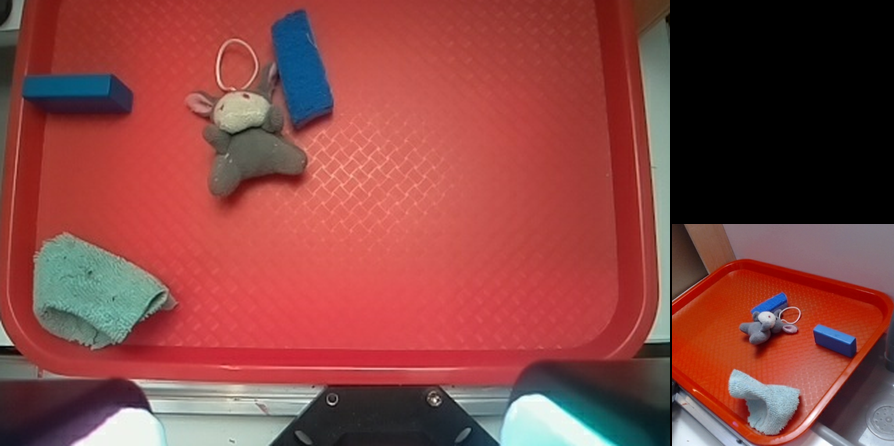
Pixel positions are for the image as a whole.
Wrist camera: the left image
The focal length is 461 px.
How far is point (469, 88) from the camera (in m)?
0.307
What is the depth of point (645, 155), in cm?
28.7
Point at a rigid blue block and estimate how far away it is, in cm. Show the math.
Position in the image: (300, 68)
Opposite edges: (280, 74), (321, 62)
Size in pixels = √((321 - 280)² + (74 - 62)²) = 43 px
Real size ≈ 2.8 cm
Distance from the camera = focal length · real size / size in pixels = 461 · 2.8 / 43 = 30.0 cm
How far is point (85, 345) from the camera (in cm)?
28.5
